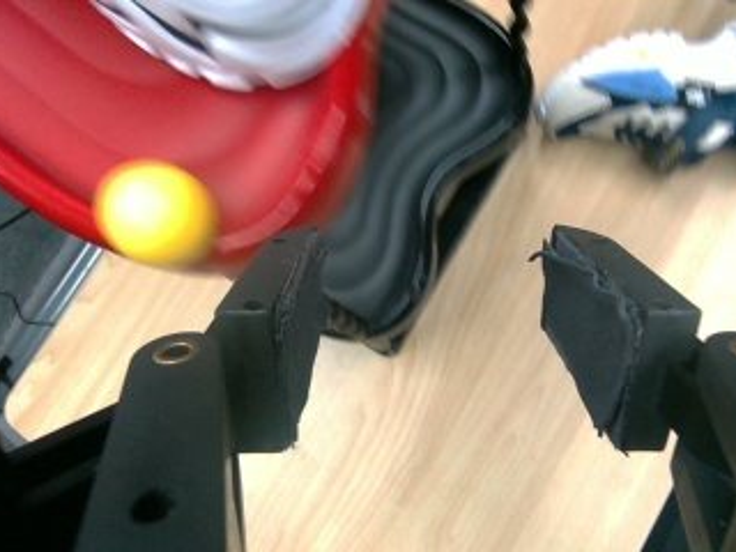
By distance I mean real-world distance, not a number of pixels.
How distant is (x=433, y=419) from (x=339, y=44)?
1.162 feet

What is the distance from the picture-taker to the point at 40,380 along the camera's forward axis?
0.568 meters

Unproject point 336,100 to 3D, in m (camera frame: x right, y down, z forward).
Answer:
(-0.010, -0.059, 0.170)

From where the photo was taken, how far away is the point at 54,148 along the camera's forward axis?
174 millimetres

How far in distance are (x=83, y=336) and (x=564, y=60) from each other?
590 mm

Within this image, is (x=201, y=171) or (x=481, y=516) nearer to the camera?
(x=201, y=171)

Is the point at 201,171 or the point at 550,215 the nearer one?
the point at 201,171

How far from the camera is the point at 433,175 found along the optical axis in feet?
1.270

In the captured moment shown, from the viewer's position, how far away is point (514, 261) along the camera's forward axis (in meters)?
0.462

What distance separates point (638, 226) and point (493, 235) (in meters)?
0.131

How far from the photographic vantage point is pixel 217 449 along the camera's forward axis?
5.9cm

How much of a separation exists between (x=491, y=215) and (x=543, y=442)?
0.213 m

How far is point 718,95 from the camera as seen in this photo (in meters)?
0.375

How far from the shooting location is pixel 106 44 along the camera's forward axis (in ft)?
0.589

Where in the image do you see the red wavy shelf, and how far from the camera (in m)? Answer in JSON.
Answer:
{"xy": [51, 104], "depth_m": 0.176}

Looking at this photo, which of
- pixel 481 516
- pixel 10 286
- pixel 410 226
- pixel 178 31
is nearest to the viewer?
pixel 178 31

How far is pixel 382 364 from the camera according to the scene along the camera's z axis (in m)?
0.471

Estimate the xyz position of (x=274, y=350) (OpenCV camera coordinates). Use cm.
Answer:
(-1.5, 1.2, 8.2)
